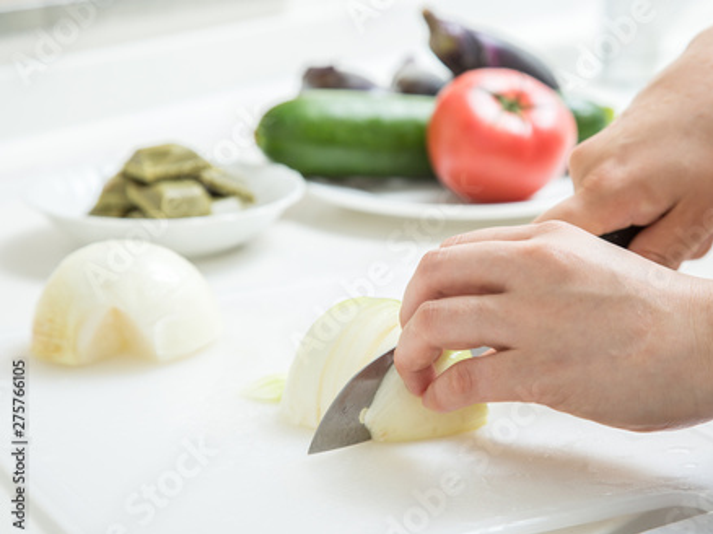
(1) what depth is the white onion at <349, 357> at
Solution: About 0.712 metres.
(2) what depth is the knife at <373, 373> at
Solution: About 0.702 metres.
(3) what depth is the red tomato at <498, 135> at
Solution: About 0.936 metres.
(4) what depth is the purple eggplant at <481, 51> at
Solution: About 1.017 metres.
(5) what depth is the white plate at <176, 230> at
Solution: About 0.853 metres.
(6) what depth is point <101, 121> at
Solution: About 1.093 metres.
